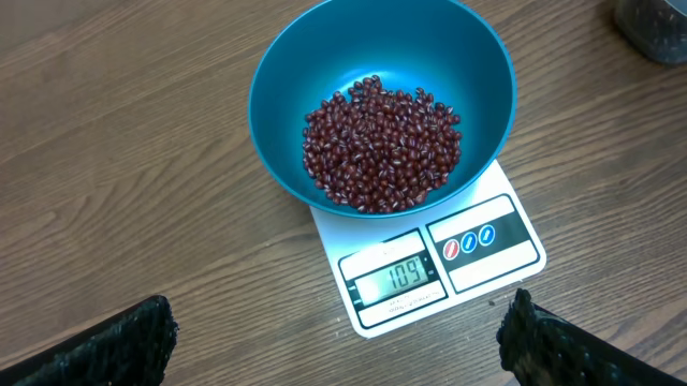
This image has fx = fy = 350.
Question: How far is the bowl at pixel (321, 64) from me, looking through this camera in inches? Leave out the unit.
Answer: 11.0

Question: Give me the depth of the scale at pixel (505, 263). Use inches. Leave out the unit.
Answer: 10.1

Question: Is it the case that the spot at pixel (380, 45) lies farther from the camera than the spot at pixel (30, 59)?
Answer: No.

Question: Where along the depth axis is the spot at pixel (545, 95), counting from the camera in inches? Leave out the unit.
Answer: 12.2

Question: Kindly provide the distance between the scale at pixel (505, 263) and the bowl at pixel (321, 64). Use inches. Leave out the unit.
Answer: 8.2

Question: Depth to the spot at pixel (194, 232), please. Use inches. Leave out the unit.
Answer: 12.6

